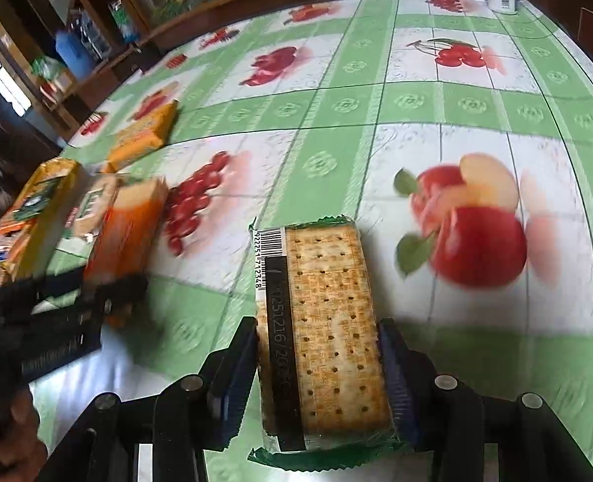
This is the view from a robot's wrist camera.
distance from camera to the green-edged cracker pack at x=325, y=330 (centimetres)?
10.8 cm
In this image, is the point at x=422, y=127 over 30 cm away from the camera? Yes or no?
no
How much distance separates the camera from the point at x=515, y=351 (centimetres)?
10.2 cm
